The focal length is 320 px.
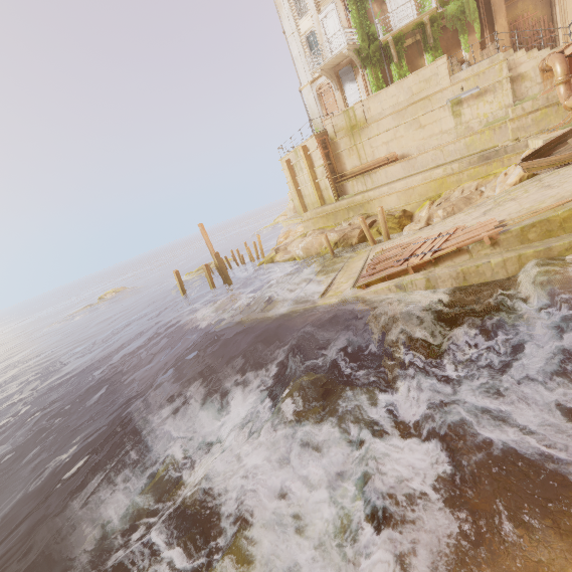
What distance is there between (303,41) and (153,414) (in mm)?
30043

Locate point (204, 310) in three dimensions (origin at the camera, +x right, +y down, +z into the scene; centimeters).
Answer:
(-584, 175, 2294)

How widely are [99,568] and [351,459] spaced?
5485mm

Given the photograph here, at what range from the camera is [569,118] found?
54.1 ft

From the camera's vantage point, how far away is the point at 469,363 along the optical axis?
7916mm

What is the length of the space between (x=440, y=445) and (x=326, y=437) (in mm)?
2282

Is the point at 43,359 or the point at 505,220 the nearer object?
the point at 505,220

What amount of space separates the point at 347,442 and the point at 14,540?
9.31m

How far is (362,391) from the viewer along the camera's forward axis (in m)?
8.38

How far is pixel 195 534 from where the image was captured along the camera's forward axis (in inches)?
244

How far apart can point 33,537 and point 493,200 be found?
65.9ft

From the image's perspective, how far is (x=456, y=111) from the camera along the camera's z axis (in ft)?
62.9

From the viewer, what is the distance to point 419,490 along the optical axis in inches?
200

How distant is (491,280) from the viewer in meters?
10.5

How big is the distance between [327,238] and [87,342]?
78.9ft

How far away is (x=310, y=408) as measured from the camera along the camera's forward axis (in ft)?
26.2

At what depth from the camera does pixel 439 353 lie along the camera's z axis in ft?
28.7

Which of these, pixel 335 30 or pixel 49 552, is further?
pixel 335 30

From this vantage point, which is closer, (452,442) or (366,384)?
(452,442)

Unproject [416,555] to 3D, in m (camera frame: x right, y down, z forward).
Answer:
(1.73, 3.57, 4.21)

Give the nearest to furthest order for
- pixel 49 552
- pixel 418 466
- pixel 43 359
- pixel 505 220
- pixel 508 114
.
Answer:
pixel 418 466, pixel 49 552, pixel 505 220, pixel 508 114, pixel 43 359

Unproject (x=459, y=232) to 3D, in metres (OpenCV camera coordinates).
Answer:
(6.60, -2.01, 12.32)

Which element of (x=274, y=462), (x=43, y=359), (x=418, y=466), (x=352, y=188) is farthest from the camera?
(x=43, y=359)
